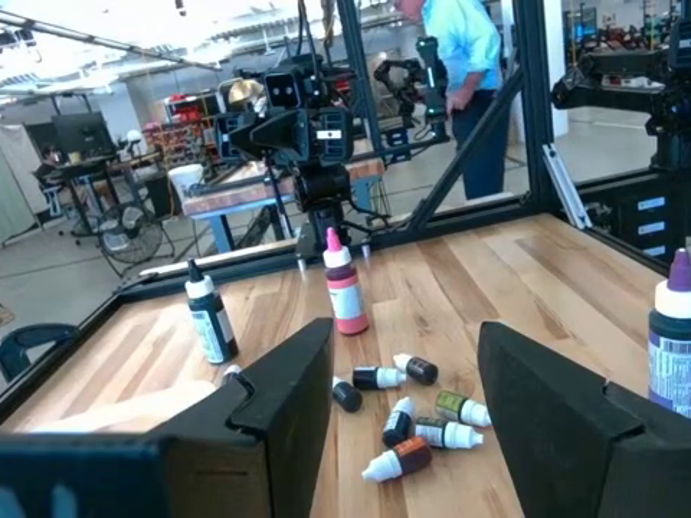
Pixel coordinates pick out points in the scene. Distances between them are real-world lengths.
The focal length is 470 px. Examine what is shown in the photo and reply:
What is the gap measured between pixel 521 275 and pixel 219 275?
0.49 metres

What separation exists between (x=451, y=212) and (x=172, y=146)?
12.573 ft

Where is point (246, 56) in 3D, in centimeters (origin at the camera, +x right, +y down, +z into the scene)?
(-84.2, -173.9, 406.7)

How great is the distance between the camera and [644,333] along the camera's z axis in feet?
1.31

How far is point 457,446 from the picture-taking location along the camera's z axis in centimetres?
32.1

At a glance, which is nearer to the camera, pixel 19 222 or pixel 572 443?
pixel 572 443

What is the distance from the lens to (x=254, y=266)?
80.3 centimetres

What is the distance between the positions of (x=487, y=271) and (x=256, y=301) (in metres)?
0.33

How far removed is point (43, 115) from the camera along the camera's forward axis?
173.47 inches

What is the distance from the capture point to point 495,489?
0.29 m

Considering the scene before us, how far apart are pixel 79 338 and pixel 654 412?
75.6 centimetres

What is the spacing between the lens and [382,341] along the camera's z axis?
501 mm

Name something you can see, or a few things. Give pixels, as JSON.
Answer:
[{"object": "blue shirt", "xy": [464, 58]}]

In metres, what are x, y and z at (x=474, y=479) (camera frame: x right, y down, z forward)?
(0.085, 0.146, 0.300)

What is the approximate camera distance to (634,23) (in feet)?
10.91

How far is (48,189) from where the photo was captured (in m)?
4.24

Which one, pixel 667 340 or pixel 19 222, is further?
pixel 19 222
